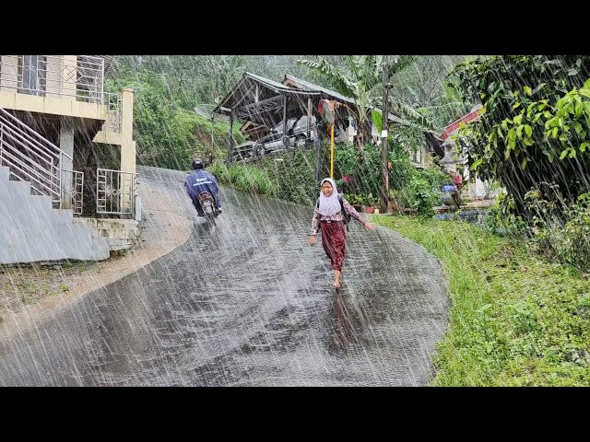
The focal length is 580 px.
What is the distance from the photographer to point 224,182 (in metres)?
10.9

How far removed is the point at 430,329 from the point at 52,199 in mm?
4514

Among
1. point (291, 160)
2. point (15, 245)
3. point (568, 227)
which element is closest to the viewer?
point (568, 227)

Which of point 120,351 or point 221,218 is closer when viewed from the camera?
point 120,351

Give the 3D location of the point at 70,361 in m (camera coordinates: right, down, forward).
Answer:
(-1.60, 1.00, 4.16)

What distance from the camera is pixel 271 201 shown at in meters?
10.3

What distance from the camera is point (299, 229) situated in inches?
323

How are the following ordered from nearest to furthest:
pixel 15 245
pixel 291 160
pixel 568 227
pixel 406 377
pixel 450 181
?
1. pixel 406 377
2. pixel 568 227
3. pixel 15 245
4. pixel 450 181
5. pixel 291 160

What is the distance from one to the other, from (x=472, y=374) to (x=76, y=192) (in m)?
5.23

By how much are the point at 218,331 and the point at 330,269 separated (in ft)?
6.29

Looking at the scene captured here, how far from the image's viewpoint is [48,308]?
17.5 feet

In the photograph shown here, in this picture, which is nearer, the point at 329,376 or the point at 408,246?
the point at 329,376

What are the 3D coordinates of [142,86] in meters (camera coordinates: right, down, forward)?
(-2.51, -2.22, 9.59)

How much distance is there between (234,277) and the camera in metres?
6.19

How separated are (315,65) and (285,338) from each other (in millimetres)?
7897

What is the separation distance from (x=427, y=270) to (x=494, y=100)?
77.2 inches

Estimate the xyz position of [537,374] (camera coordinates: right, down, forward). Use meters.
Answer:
(1.52, 0.96, 3.65)

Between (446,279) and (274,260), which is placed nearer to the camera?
(446,279)

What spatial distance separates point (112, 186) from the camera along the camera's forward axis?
7355mm

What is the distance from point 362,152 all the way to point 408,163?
707 millimetres

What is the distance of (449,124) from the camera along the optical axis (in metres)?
11.8

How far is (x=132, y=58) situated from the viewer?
11.1m

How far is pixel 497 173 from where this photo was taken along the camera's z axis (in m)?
6.67
